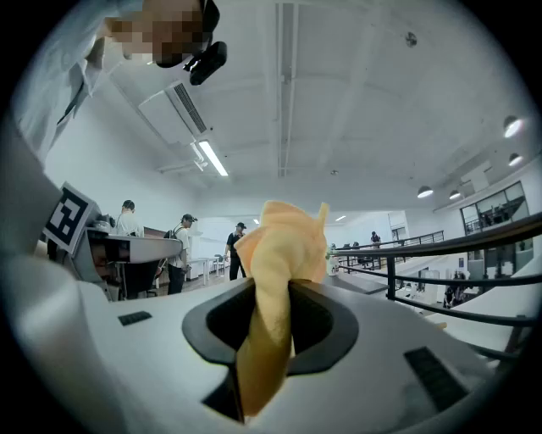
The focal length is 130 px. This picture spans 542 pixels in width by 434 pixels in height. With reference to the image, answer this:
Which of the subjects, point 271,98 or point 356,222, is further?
point 356,222

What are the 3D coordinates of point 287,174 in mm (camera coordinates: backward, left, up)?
(-4082, -501, 1342)

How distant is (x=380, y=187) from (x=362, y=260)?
106.06 inches

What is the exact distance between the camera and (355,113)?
1969mm

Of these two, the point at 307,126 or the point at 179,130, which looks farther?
the point at 307,126

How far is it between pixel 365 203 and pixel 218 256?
5.984 meters

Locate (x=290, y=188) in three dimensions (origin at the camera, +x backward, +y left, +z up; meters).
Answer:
(-4.000, -0.593, 0.839)

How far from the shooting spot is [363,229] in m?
5.151

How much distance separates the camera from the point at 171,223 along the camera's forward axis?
9.590 ft

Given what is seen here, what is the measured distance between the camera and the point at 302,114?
6.968 ft

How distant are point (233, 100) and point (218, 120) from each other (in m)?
0.522

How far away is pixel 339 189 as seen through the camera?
3.870 m

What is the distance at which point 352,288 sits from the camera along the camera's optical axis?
2.656 feet

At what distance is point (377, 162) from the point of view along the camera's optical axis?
335.6 centimetres

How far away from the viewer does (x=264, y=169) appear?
3837 mm

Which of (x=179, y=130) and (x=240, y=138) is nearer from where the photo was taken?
(x=179, y=130)

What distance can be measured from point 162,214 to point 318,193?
4465 mm

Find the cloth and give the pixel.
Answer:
(284, 246)
